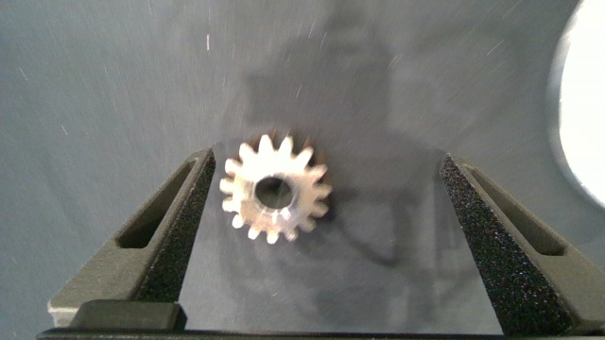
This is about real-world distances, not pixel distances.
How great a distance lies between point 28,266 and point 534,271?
223 millimetres

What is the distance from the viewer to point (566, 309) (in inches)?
2.51

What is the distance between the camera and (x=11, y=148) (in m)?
0.145

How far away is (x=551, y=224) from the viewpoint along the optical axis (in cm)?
14.7

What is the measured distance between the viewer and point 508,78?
12.9cm

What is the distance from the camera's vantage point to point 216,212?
0.150m

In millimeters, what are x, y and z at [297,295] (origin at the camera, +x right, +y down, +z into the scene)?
(-3, 67, 162)

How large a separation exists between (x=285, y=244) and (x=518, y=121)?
121 millimetres

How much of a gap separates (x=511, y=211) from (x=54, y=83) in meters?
0.187

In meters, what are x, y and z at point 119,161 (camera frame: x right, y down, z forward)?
(-0.087, -0.004, 0.145)

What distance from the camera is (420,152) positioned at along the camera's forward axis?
0.139m

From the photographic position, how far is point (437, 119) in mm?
135

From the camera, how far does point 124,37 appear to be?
12.9 centimetres

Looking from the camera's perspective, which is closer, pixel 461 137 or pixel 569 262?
pixel 569 262

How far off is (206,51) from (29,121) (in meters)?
0.091

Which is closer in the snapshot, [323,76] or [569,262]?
[569,262]

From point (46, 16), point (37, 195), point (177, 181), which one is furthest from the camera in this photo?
point (37, 195)

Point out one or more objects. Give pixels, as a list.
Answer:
- smaller gear (275, 189)
